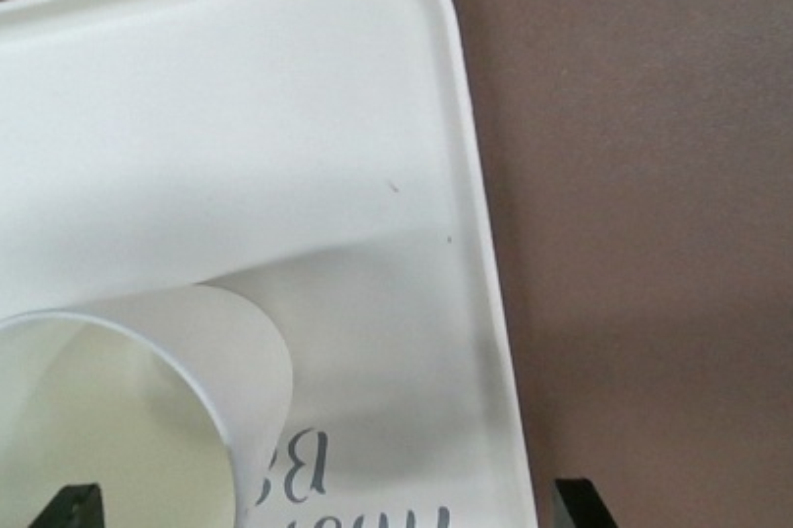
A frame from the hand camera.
Prompt: Measuring sideways from the tray at pixel (244, 120), which edge of the frame, right or left, could a ruler reach only in the longest distance?
Response: right

Prompt: If an object sitting exactly at the photo's centre swapped places with the cup at pixel (152, 395), which way would the cup at pixel (152, 395) move, left or right?
Response: right

